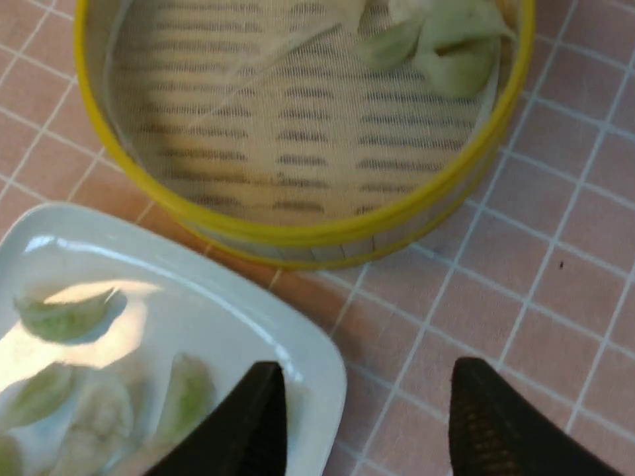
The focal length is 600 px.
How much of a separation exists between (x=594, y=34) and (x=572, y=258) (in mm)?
150

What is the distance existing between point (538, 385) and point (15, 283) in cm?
32.0

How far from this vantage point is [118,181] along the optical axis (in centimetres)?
40.3

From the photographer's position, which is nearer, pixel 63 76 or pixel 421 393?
pixel 421 393

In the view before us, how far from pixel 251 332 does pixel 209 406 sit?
0.047 meters

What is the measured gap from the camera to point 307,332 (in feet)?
1.104

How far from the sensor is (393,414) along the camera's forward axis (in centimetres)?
33.6

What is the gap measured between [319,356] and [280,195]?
0.097 m

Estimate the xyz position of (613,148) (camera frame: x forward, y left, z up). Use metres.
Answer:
(0.360, -0.181, 0.055)

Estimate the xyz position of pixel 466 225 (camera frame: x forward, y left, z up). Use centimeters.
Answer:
(36.0, -9.1, 0.7)

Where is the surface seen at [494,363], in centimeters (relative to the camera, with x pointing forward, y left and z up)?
(33.6, -10.1, -7.2)

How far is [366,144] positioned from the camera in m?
0.353

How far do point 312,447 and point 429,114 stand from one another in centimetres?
20.0

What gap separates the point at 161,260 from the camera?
37.1cm

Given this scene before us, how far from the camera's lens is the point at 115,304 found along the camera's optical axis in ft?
1.220

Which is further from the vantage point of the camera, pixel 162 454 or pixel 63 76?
pixel 63 76

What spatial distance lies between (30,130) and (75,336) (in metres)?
0.153

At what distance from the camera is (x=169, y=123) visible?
15.03 inches

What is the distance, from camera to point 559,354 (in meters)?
0.333

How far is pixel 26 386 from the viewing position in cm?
36.5
